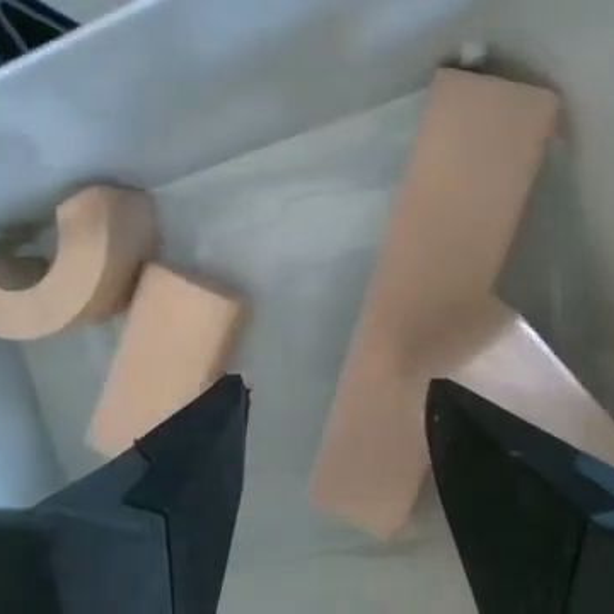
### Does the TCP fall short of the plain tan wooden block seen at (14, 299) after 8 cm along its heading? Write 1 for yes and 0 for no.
0

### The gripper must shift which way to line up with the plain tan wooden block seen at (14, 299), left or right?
left

